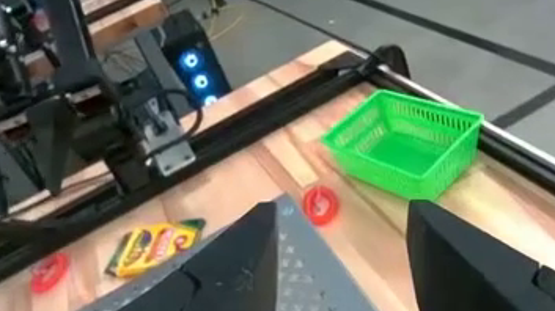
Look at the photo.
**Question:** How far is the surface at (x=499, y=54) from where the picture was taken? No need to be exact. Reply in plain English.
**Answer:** The camera is 2236 mm from the surface at (x=499, y=54).

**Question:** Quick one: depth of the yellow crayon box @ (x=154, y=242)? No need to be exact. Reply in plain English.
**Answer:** That's 641 mm.

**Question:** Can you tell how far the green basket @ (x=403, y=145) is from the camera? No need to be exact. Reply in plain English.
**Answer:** I'd estimate 622 mm.

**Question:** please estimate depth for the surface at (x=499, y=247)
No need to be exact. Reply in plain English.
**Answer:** Looks like 81 mm.

